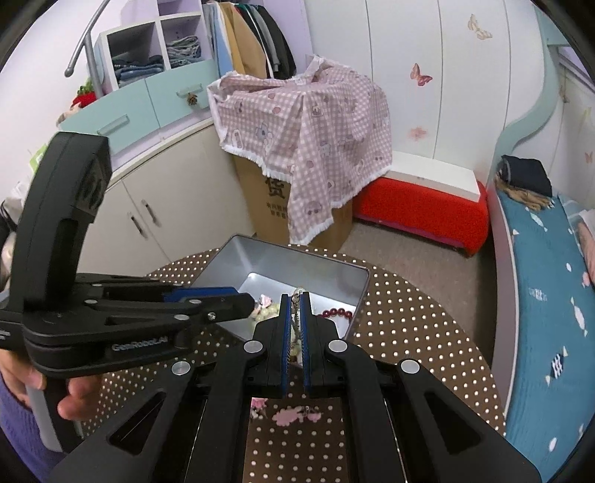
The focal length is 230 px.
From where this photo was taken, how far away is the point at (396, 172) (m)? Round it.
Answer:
1.03 metres.
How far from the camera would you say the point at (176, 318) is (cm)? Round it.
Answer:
9 centimetres.
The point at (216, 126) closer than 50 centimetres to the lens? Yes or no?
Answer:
No.
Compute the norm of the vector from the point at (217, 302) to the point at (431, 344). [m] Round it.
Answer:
0.20 metres.
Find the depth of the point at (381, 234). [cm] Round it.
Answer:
128 centimetres.
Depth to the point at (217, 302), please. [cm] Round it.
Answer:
13 centimetres.
